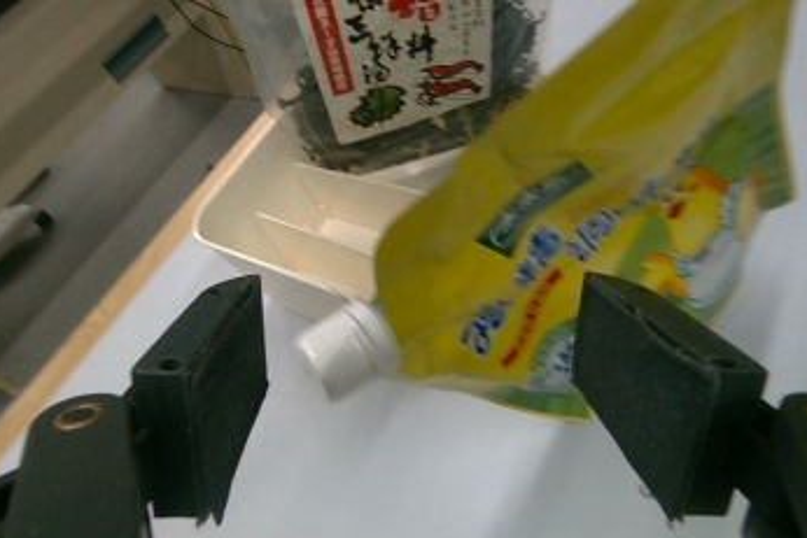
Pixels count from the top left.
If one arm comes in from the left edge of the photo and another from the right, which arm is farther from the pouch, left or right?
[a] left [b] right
[a]
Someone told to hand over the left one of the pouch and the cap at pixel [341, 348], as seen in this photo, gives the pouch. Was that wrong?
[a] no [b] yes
[b]
